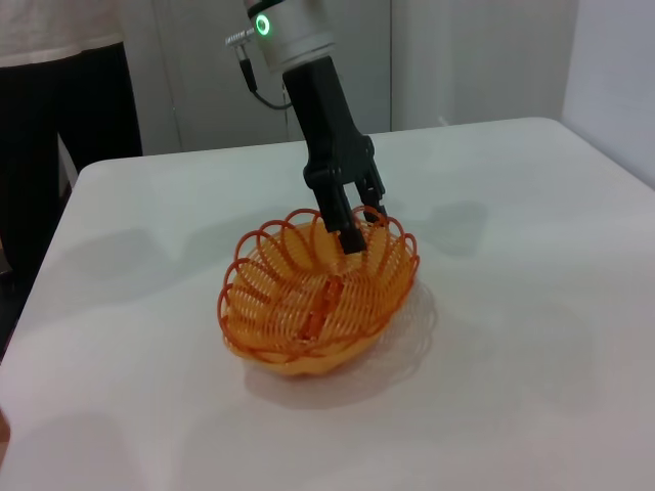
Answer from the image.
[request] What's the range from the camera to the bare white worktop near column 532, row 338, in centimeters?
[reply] 47 centimeters.
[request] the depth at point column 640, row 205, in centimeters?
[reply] 64 centimeters.
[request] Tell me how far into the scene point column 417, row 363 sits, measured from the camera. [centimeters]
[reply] 45 centimeters.
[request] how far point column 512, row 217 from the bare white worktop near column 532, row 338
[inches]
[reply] 7 inches.
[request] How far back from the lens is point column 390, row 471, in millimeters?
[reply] 369 millimeters.
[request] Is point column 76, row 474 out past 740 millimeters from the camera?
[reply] No.
